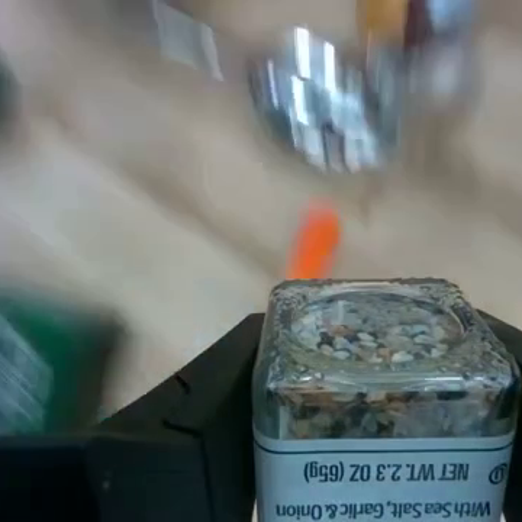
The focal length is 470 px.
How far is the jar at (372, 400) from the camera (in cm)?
7.1
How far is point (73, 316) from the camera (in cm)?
21.5
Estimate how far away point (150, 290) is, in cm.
21.6
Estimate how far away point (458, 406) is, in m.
0.069
